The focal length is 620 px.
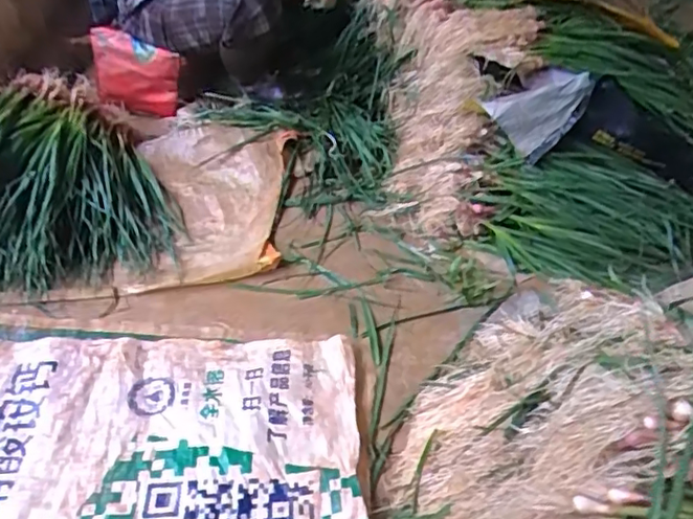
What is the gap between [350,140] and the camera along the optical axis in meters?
1.36

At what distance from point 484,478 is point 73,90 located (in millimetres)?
1338

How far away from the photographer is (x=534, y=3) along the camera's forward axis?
1.12 meters

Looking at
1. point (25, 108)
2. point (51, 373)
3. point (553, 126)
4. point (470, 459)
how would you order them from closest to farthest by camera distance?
1. point (470, 459)
2. point (51, 373)
3. point (553, 126)
4. point (25, 108)

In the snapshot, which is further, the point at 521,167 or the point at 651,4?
the point at 651,4

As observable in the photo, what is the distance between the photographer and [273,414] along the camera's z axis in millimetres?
905

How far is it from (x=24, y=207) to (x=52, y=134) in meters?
0.18

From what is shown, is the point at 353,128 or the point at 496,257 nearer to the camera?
the point at 496,257

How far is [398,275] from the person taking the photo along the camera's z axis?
1198 mm

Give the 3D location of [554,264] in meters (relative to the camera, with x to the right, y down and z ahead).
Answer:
(0.408, 0.009, 1.209)

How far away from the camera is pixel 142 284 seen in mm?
1139

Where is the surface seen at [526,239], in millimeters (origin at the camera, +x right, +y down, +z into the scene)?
(351, -40, 1205)

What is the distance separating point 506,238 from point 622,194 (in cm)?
23.4

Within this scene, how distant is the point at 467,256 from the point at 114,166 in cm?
72.5

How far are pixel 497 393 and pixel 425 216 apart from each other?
53.1cm

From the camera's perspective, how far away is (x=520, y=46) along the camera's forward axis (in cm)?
110.3

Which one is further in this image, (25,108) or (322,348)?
(25,108)

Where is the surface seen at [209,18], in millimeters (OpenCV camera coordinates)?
(-270, -476, 1215)

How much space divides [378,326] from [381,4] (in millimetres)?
653

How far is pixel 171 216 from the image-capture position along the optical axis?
53.22 inches

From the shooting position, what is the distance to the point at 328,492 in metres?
0.82

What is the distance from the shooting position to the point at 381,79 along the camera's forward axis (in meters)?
1.34

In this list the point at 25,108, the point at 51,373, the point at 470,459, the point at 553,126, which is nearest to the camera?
the point at 470,459
